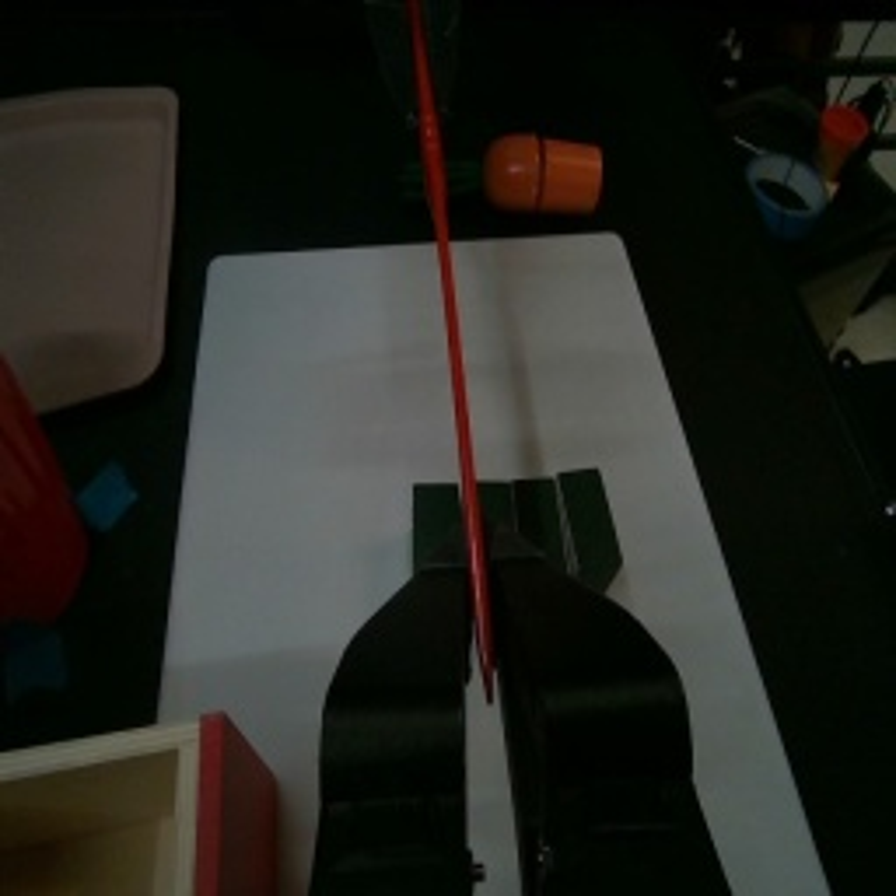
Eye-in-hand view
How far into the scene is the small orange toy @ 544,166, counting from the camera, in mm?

342 mm

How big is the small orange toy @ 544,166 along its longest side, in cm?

7.5 cm

